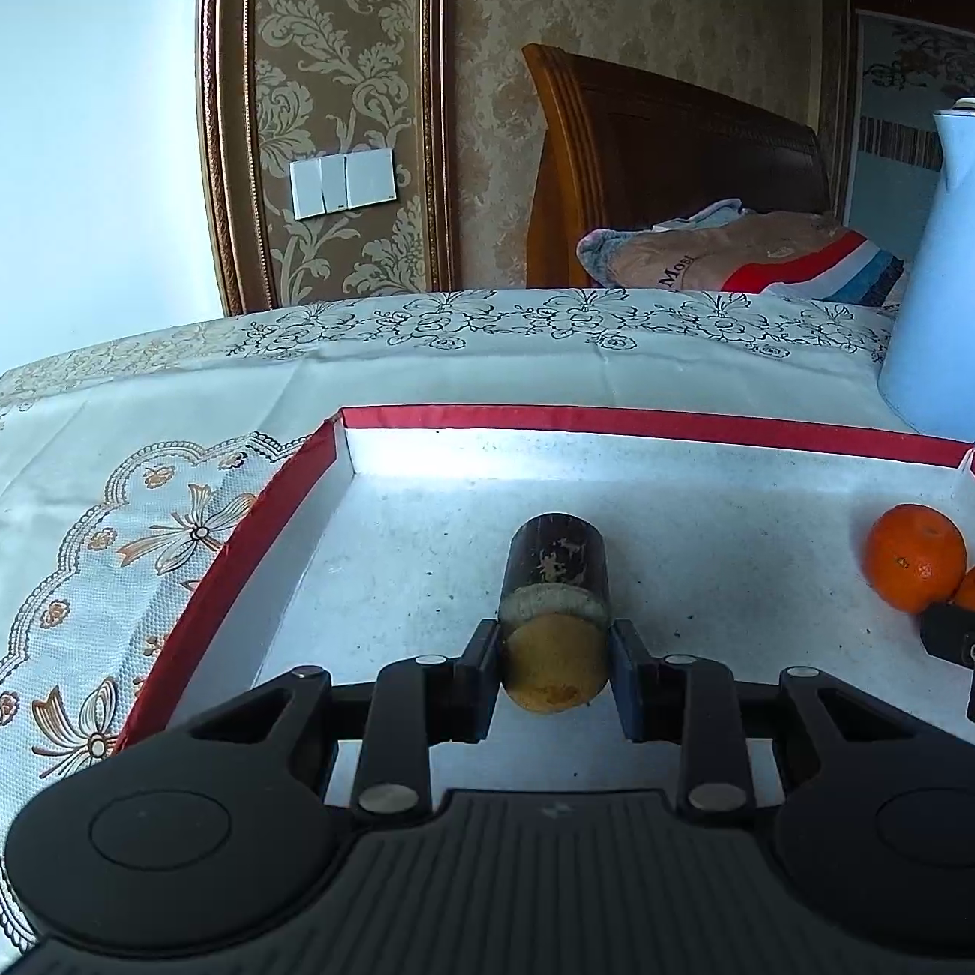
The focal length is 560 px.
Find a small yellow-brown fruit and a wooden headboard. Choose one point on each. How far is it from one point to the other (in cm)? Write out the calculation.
Small yellow-brown fruit: pixel (553, 661), depth ~ 13.6 cm
Wooden headboard: pixel (637, 147), depth ~ 107.2 cm
Offset in the image plane ~ 84.8 cm
Depth offset = 107.2 - 13.6 = 93.6 cm
Distance = sqrt(offset in the image plane**2 + depth offset**2) = sqrt(84.8**2 + 93.6**2) = 126.3 cm
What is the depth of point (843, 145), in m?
2.38
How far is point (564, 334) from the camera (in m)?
0.40
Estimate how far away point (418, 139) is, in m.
0.77
